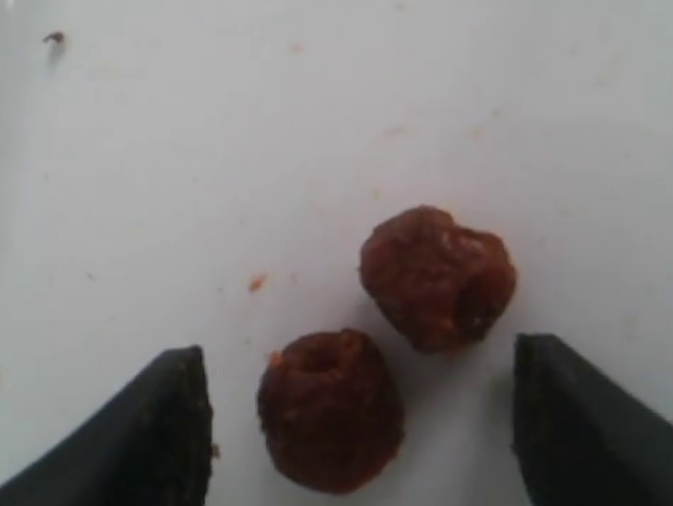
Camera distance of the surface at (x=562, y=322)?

It's roughly 5.0 inches from the lens.

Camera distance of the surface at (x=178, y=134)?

It's roughly 5.7 inches from the lens.

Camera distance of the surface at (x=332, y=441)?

It's roughly 4.6 inches from the lens.

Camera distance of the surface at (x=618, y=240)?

It's roughly 4.8 inches from the lens.

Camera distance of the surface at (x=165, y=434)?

It's roughly 3.9 inches from the lens.

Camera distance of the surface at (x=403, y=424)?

It's roughly 5.1 inches from the lens.

